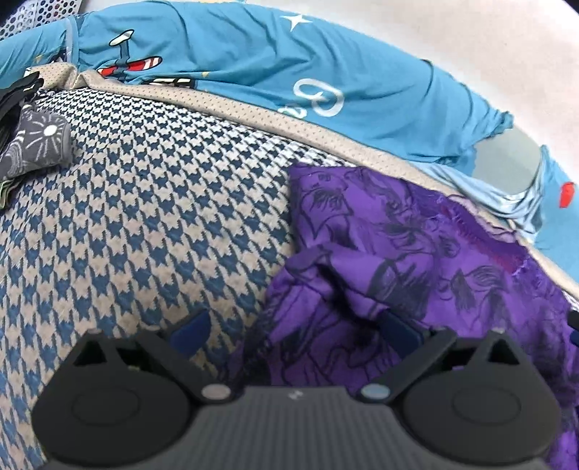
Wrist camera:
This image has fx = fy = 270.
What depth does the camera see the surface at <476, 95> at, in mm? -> Close to 291 mm.
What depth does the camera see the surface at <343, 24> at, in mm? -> Close to 323 mm.
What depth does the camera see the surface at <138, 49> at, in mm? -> Close to 322 mm.
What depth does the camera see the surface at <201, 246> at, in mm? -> Close to 197 mm.
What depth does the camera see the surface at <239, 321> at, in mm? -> Close to 169 mm.
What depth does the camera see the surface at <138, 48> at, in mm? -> Close to 322 mm.
